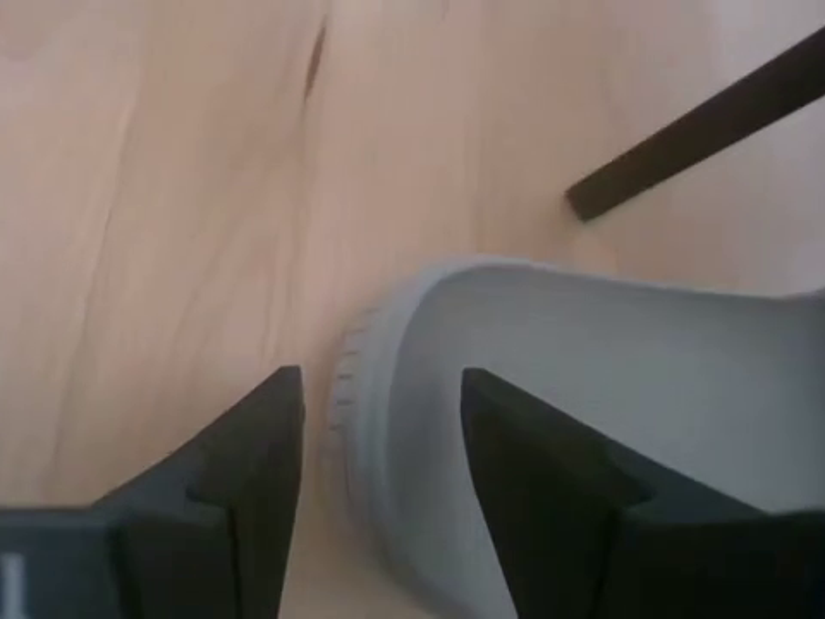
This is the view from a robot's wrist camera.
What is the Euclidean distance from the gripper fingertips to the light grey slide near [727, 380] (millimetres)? Something like 100 millimetres.
